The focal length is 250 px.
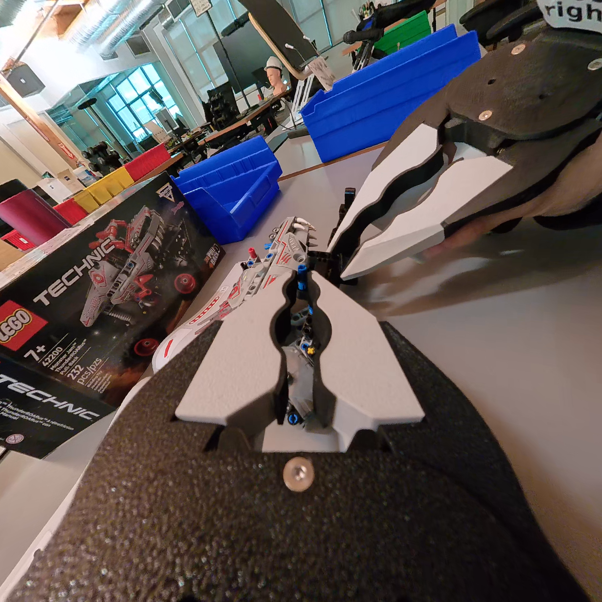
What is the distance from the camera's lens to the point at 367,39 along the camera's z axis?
0.899 metres

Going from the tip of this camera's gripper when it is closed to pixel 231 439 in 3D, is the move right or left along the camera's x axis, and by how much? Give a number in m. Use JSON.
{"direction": "left", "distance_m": 0.016}

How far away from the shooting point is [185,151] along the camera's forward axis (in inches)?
175.28

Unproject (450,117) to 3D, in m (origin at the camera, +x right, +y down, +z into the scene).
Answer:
(0.092, -0.113, 0.155)

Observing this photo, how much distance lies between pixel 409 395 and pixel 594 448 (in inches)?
4.72

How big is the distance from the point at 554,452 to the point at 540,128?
0.153 metres

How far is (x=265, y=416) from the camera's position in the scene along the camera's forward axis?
0.070 metres

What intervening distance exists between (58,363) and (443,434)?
0.982 feet

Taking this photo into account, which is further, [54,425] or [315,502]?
[54,425]

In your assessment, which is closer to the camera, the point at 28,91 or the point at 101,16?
the point at 101,16

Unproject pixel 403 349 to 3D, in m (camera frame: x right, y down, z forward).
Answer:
(0.034, 0.016, 0.085)

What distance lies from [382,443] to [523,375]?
137 mm

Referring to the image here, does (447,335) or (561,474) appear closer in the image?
(561,474)

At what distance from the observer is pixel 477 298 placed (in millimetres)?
188

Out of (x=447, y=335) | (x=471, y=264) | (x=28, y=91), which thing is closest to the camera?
(x=447, y=335)

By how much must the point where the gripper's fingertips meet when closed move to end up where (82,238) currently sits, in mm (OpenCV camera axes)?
(-215, -47, 96)

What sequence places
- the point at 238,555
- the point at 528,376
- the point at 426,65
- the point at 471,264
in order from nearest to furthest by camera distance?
the point at 238,555
the point at 528,376
the point at 471,264
the point at 426,65

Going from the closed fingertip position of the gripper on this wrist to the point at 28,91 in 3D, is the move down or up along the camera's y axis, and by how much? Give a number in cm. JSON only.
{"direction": "up", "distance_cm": 408.7}

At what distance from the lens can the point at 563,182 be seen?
0.450 feet

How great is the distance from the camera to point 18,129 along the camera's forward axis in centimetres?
499.9

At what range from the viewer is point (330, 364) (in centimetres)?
7.9

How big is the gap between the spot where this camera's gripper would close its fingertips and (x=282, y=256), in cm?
4.1

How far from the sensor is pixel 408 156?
15.9 centimetres

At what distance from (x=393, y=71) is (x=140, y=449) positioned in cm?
55.8

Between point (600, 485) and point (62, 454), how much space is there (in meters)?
0.398

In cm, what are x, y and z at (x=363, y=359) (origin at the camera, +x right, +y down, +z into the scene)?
(2.0, 1.9, 8.1)

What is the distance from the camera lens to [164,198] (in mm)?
330
